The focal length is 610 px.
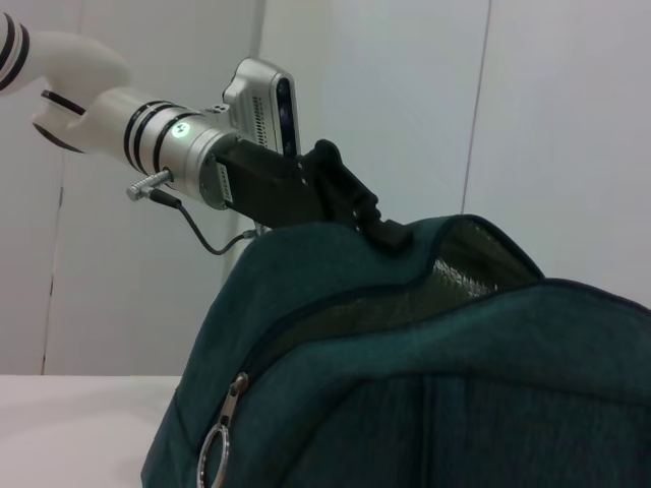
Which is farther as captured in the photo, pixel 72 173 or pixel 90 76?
pixel 72 173

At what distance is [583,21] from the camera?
0.56m

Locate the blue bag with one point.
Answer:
(407, 386)

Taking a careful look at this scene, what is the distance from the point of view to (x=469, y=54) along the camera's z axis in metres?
0.70

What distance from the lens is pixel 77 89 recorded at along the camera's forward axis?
1.510ft

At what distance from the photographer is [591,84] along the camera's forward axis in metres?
0.55

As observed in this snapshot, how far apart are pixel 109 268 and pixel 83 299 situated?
0.280 feet

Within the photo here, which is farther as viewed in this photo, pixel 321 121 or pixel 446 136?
pixel 321 121

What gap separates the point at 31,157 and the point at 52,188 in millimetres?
75

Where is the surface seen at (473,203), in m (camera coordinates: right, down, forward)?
(0.152, -0.046, 0.663)

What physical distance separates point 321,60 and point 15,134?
2.232 feet

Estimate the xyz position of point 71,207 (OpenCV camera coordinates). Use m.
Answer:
(-0.557, -0.082, 1.326)

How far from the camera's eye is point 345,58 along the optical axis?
0.95 metres

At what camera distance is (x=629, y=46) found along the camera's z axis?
0.52 metres

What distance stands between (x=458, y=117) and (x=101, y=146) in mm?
405

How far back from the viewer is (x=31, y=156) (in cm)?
128.7

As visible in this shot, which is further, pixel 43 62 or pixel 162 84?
pixel 162 84

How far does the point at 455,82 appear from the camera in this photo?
28.07 inches
